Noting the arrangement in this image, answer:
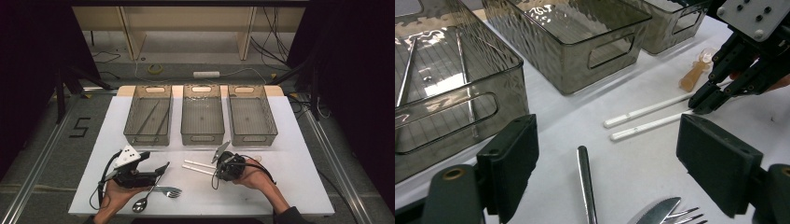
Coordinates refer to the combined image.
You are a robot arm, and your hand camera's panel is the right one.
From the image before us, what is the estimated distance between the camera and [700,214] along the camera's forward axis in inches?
7.36

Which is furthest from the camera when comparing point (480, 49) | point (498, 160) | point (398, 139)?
point (480, 49)

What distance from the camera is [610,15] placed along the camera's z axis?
339 mm

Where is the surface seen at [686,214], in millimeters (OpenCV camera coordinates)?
(87, 94, 186)

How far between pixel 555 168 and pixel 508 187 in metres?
0.138

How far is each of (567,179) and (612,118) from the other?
9.2cm

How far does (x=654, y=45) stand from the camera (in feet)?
1.137

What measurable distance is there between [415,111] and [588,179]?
0.143 meters

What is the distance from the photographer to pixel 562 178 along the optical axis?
196 millimetres

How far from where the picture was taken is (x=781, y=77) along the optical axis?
20.0cm

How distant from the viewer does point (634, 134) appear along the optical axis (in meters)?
0.240

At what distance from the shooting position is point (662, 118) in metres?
0.260

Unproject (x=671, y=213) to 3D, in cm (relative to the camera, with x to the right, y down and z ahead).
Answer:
(7.2, 9.2, 18.4)

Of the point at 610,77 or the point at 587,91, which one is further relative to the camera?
the point at 610,77

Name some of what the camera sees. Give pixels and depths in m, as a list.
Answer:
- spoon handle (584, 182): 0.179 m

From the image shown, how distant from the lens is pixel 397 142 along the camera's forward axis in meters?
0.200

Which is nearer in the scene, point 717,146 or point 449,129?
point 717,146

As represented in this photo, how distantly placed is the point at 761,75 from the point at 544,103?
246mm
